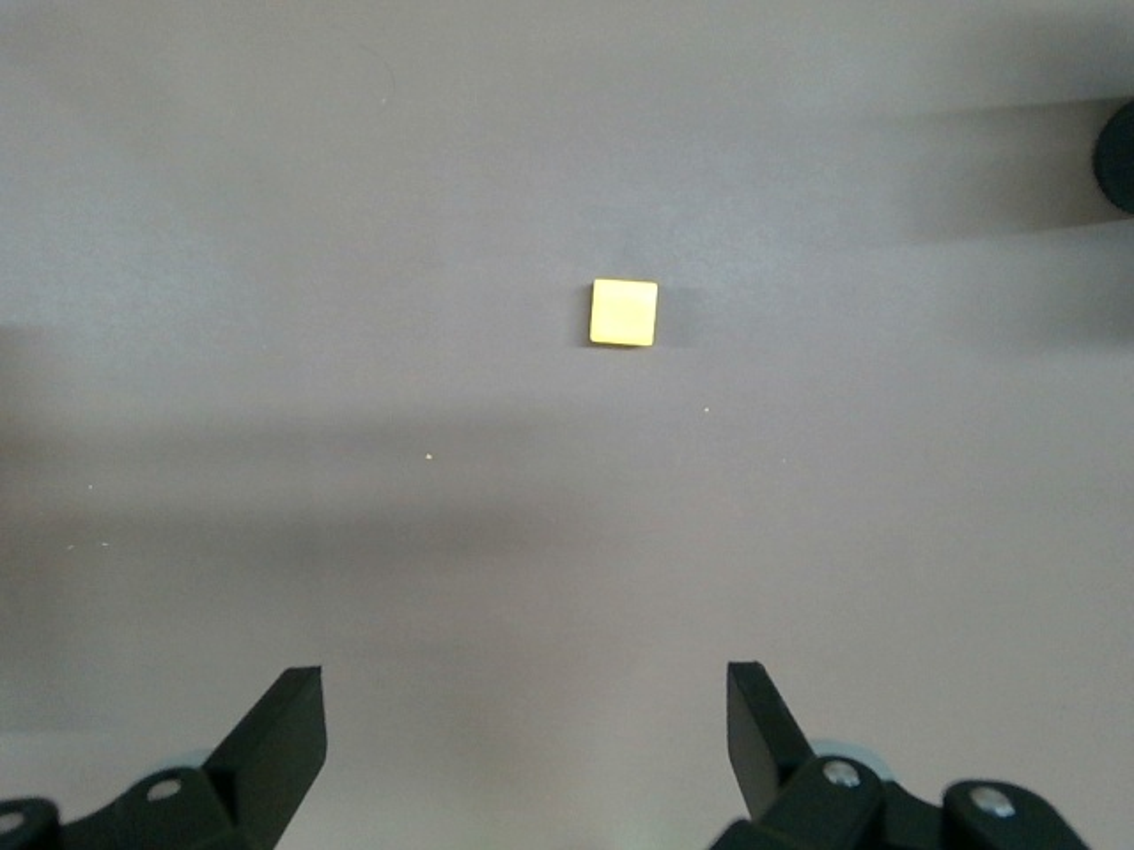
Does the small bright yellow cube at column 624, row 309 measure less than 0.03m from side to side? No.
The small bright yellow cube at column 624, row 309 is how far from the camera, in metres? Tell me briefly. About 0.560m.
